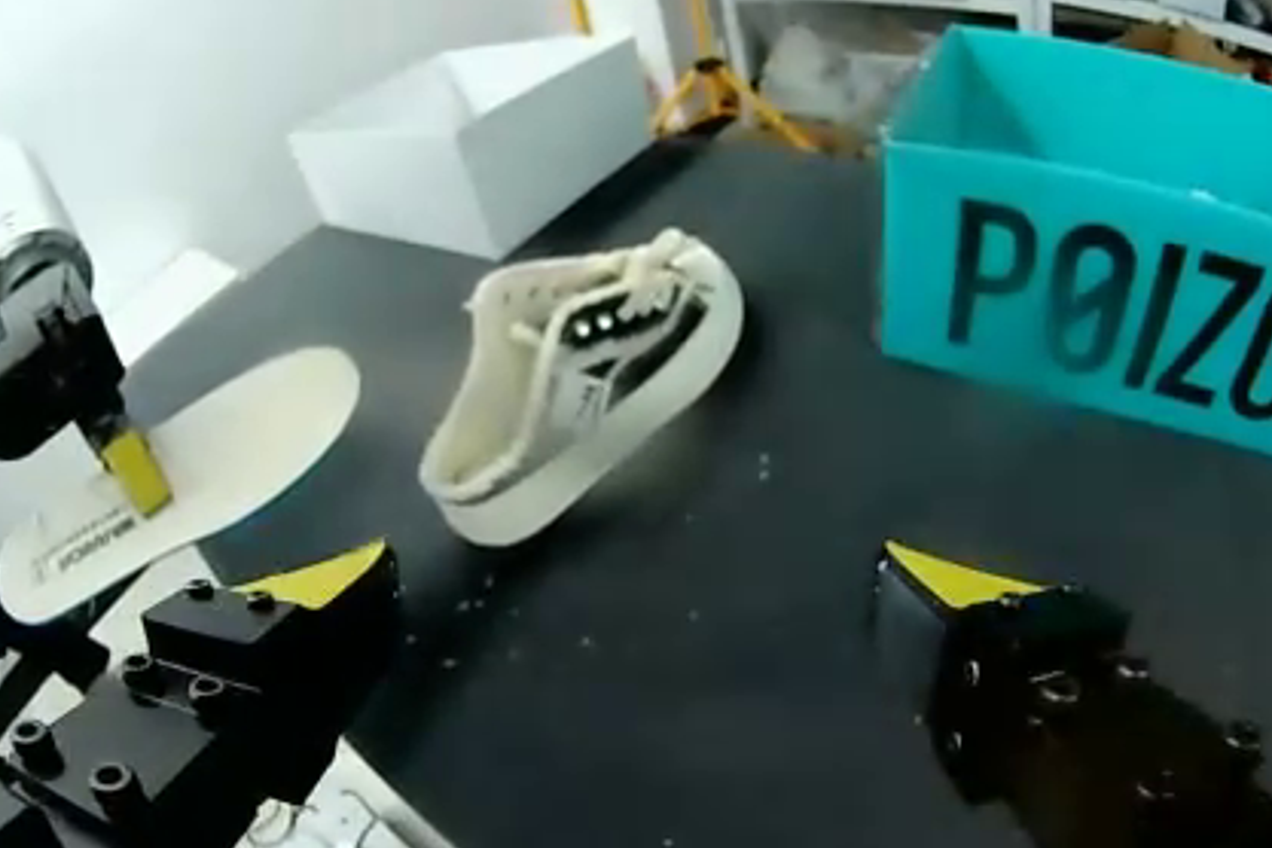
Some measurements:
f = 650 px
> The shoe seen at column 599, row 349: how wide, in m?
0.14 m
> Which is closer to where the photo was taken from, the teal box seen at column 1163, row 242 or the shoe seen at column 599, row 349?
The teal box
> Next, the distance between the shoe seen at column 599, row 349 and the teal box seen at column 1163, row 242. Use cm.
32 cm
